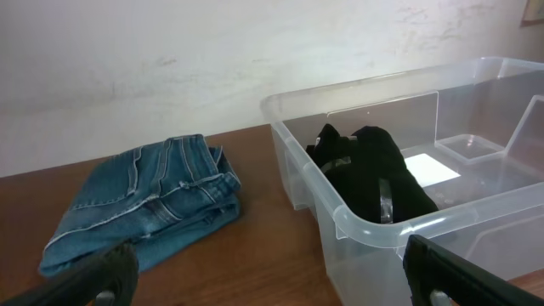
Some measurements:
(1) Taking x to grow rightward, would the offset dx = x_object - x_centre for the black garment at <371, 152> be positive or negative? Format: JSON
Solution: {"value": "positive"}
(2) Suppose you stand behind the camera facing the same way. Which shoulder, left or right, is the blue jeans at <155, 200> farther from? Format: JSON
Solution: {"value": "right"}
